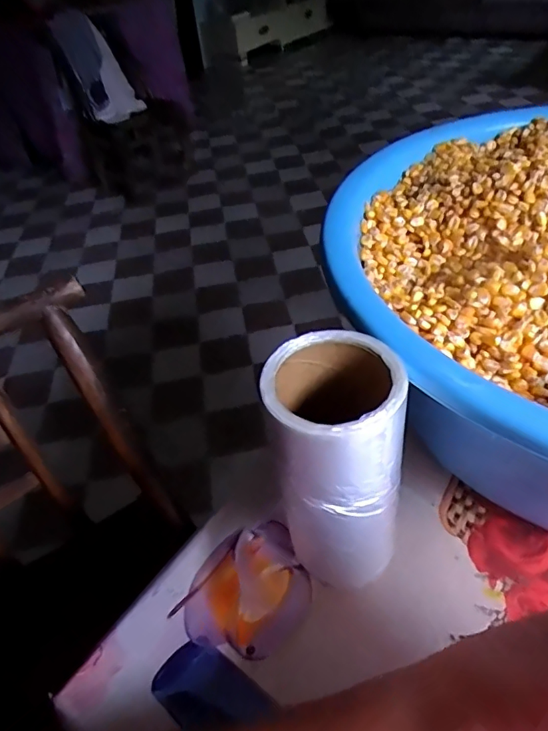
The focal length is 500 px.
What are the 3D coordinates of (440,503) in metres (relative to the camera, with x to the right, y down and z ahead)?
(0.130, 0.108, 0.390)

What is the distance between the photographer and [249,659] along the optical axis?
0.323m

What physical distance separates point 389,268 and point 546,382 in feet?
0.478

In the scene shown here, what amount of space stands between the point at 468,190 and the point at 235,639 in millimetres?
384

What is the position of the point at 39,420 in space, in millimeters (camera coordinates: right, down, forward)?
(-606, 143, 1291)

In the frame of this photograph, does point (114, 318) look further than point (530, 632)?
Yes

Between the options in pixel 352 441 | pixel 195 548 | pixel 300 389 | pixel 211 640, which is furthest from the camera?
pixel 195 548

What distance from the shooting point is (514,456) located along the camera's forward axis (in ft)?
1.163

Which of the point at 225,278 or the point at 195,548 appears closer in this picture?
the point at 195,548

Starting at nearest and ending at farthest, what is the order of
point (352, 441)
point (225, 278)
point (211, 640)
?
point (352, 441) < point (211, 640) < point (225, 278)

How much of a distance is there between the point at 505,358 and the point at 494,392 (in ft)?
0.214

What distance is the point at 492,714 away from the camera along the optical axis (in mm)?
226

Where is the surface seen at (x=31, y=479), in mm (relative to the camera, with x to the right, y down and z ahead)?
(-309, 145, 637)

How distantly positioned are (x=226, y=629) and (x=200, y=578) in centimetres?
4.1

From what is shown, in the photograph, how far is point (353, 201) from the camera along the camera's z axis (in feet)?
1.378

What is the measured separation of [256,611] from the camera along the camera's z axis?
0.346m

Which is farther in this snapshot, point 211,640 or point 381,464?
point 211,640

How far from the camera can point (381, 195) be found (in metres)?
0.438

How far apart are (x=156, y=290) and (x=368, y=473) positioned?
1.598m

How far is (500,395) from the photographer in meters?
0.244

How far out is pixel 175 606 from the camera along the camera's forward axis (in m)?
0.352

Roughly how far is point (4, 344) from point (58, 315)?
3.196ft

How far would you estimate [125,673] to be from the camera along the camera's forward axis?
32.6 cm
